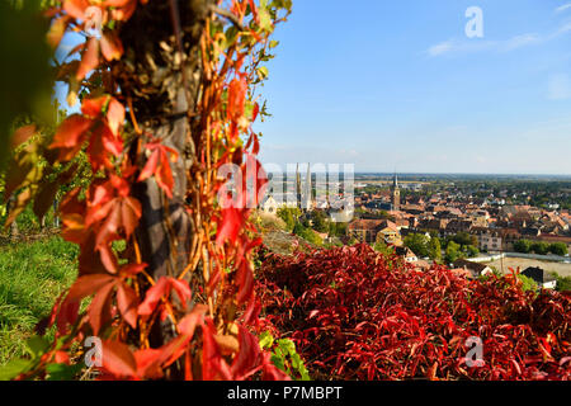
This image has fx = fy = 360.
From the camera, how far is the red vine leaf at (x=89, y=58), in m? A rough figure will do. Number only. 0.51
